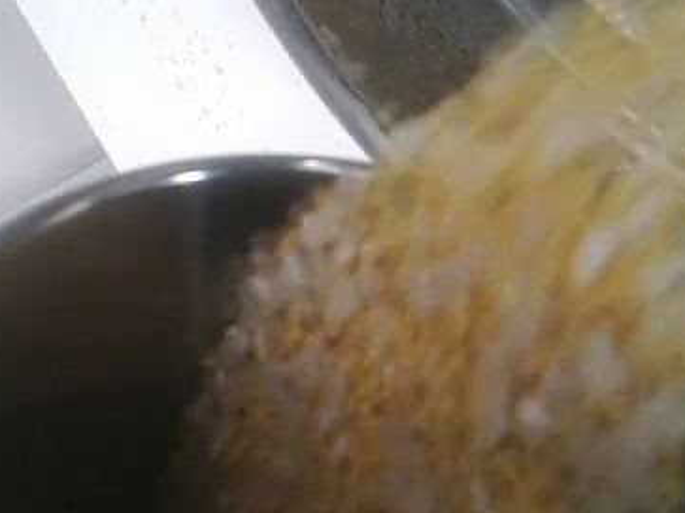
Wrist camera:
(1) Depth estimate for the spot at (x=189, y=51), please.
(1) 6.2in
(2) 3.0in
(3) 12.6in
Solution: 3
(2) Pick the farther one: the spot at (x=495, y=51) or the spot at (x=240, y=49).
(1) the spot at (x=240, y=49)
(2) the spot at (x=495, y=51)
Solution: 1
(3) Is the spot at (x=442, y=70) farther from the camera than the spot at (x=89, y=0), or is it the other way around?
(1) the spot at (x=442, y=70)
(2) the spot at (x=89, y=0)
Solution: 2
(4) Can you tell how far the spot at (x=465, y=31) is from the camera?
(1) 3.0in
(2) 1.4in
(3) 6.5in
Solution: 3
(5) Not the pixel distance, the real one: how far is the spot at (x=495, y=51) from the spot at (x=189, y=51)?
(1) 3.5in
(2) 7.0in
Solution: 2
(6) Compute the depth of the spot at (x=236, y=136) in camera coordinates.
(1) 8.8in
(2) 12.9in
Solution: 2
